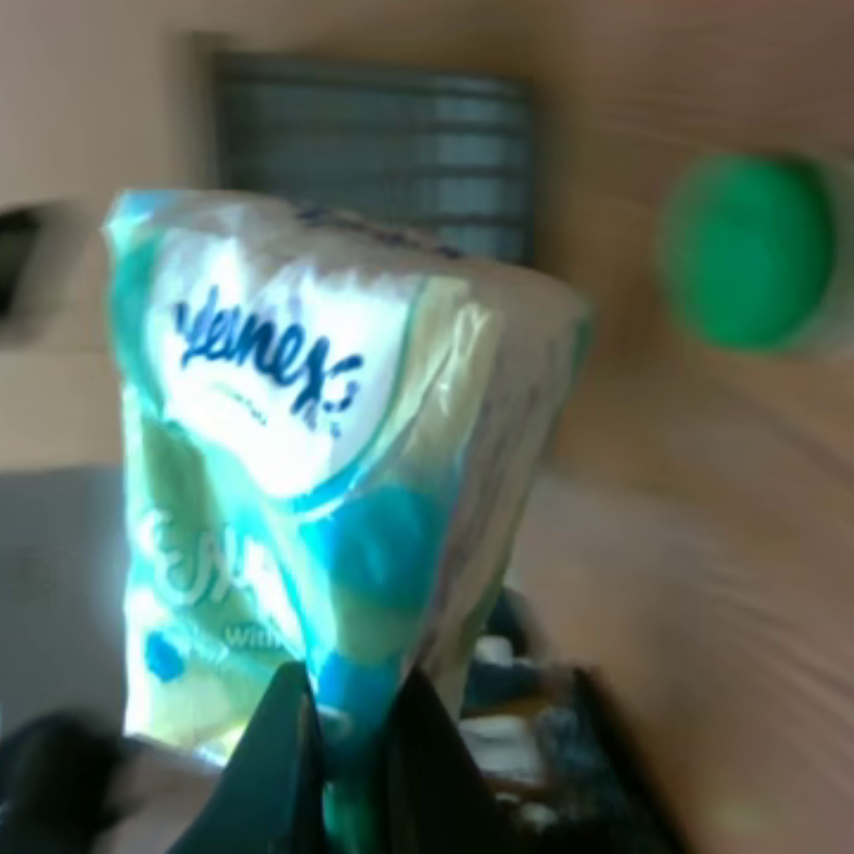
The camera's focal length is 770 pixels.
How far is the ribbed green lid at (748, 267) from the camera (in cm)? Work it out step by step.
Physical size ≈ 6.3 cm
Opposite edges: (748, 155), (748, 347)
Size in pixels = 347 − 155 = 192 px
Distance from the camera = focal length × physical size ÷ size in pixels = 770 × 6.3 ÷ 192 = 25.3 cm
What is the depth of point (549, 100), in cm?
61.5
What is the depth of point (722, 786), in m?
0.424
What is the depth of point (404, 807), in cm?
6.2
